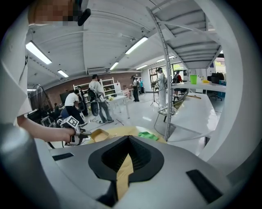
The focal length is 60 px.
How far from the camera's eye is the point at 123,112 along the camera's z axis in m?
2.69

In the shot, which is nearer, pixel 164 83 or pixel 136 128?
pixel 136 128

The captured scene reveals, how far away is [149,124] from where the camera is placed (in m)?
1.62

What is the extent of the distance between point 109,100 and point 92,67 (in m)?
3.55

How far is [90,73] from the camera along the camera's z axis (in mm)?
3660

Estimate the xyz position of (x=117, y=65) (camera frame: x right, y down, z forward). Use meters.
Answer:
(-0.957, -3.031, 4.211)

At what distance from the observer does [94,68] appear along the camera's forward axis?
3490mm

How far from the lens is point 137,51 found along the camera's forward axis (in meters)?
2.79

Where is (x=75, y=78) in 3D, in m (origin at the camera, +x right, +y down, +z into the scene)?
(-3.710, -1.813, 3.223)

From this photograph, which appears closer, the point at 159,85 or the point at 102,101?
the point at 102,101

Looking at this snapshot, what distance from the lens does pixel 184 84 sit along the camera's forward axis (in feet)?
1.35

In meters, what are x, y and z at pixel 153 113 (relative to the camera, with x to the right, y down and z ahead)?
(0.860, 0.336, 2.166)

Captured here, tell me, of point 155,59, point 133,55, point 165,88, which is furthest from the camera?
point 155,59

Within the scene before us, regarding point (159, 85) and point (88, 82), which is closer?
point (159, 85)

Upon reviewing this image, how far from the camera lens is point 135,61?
4139 mm

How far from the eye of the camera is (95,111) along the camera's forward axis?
5.895 feet

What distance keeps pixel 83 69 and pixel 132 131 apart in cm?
487.9

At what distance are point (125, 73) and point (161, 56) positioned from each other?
328.8cm

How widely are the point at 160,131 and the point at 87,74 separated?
545.5cm

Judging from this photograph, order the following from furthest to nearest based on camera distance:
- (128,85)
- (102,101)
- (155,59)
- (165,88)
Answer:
(128,85), (155,59), (165,88), (102,101)

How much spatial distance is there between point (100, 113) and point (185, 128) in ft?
7.25

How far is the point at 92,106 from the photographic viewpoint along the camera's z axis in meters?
1.79

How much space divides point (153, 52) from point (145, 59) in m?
0.97
